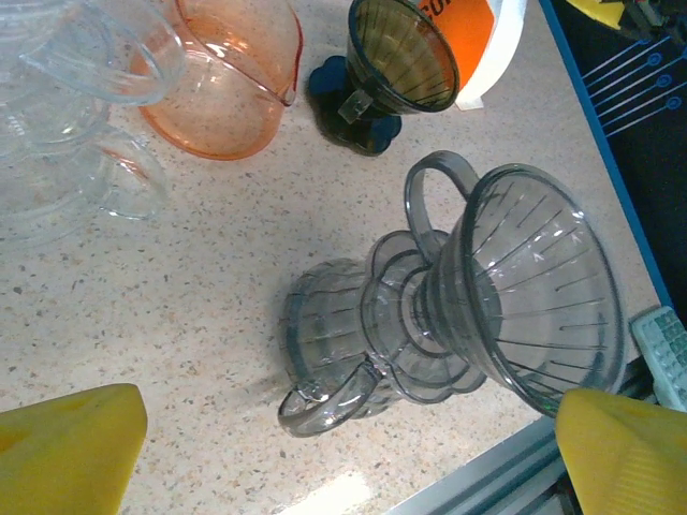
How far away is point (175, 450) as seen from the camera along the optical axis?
0.763ft

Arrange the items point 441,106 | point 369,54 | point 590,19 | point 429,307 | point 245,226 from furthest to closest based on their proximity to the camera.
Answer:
point 590,19
point 369,54
point 441,106
point 245,226
point 429,307

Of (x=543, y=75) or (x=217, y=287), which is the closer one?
(x=217, y=287)

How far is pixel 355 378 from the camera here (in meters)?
0.210

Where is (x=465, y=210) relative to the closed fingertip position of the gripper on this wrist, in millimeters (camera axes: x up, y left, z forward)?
(51, -44, 61)

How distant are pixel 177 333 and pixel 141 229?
0.224 ft

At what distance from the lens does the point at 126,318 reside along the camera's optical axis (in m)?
0.239

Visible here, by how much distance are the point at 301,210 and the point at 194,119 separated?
10.0 centimetres

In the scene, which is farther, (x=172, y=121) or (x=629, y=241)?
(x=629, y=241)

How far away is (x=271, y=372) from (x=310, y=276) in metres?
0.068

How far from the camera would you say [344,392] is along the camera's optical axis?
20.6cm

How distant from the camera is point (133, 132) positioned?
10.72 inches

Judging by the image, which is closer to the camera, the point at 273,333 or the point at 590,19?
the point at 273,333

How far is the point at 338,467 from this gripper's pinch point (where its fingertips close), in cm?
21.4

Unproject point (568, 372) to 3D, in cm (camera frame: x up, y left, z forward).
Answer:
(-5.1, -9.9, 18.3)

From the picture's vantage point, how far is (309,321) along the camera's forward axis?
0.252 metres

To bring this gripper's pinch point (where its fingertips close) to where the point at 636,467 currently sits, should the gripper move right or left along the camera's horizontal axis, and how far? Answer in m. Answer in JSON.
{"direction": "right", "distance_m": 0.047}

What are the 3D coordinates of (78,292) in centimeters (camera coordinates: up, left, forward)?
(-2.0, 14.7, 23.0)

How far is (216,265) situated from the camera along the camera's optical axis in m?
0.275

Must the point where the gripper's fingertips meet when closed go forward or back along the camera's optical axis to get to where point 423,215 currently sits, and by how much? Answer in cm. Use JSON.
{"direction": "forward", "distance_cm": 10.6}

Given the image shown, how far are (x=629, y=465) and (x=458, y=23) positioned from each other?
1.509 ft

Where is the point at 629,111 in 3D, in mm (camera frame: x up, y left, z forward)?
(231, -453, 655)

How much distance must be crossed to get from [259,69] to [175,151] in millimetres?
109

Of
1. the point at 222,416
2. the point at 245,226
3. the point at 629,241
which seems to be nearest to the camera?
the point at 222,416

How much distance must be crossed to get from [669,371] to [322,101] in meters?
0.522

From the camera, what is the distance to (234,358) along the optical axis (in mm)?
264

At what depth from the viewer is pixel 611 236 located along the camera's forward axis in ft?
1.895
